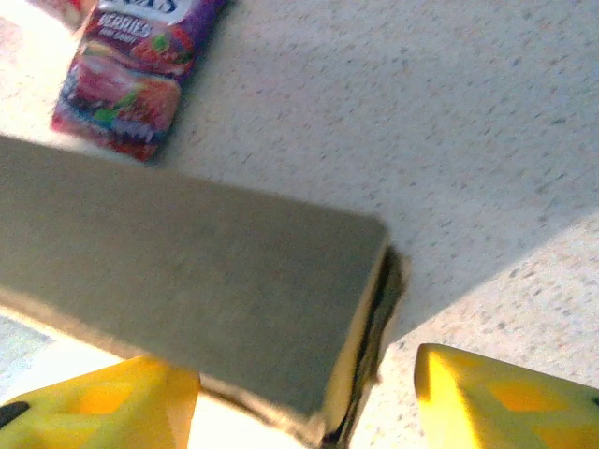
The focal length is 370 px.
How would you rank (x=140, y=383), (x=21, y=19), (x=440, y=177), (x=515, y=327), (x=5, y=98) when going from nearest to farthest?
(x=140, y=383)
(x=515, y=327)
(x=440, y=177)
(x=21, y=19)
(x=5, y=98)

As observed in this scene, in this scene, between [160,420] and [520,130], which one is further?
[520,130]

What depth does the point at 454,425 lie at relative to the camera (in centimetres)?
7.1

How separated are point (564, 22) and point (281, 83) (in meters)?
0.188

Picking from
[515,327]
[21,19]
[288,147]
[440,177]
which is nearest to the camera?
[515,327]

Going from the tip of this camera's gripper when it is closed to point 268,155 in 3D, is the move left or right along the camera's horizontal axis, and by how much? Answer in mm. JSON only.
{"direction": "left", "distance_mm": 26}

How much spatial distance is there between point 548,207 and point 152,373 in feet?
0.759

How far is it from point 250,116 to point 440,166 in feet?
0.477

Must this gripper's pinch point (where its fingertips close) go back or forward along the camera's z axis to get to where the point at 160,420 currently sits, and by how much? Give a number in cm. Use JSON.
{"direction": "back", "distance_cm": 2.2}

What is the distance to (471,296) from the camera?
22.2 cm

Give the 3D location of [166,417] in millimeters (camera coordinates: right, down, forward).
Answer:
(-27, 38, 74)

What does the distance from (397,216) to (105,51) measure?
258 mm

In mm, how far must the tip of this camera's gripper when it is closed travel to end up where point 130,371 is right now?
41

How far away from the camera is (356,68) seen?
0.263 meters

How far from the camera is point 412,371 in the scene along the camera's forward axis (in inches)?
8.91

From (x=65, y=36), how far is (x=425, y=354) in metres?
0.427

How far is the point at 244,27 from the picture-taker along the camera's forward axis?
296 mm

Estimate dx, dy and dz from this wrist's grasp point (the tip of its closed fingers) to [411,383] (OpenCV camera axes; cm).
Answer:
(6.7, 6.2, 13.3)

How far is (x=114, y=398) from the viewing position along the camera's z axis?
72 mm

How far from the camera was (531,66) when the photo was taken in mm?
229

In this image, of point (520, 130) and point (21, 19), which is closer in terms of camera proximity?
point (520, 130)

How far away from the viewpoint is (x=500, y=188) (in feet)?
0.738

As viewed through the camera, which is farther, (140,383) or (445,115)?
(445,115)

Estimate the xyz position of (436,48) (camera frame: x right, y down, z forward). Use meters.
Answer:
(0.093, -0.123, 0.248)

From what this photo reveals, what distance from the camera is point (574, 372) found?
0.662 feet

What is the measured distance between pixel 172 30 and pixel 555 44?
0.864ft

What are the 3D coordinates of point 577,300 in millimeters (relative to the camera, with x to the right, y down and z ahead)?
(157, 41, 206)
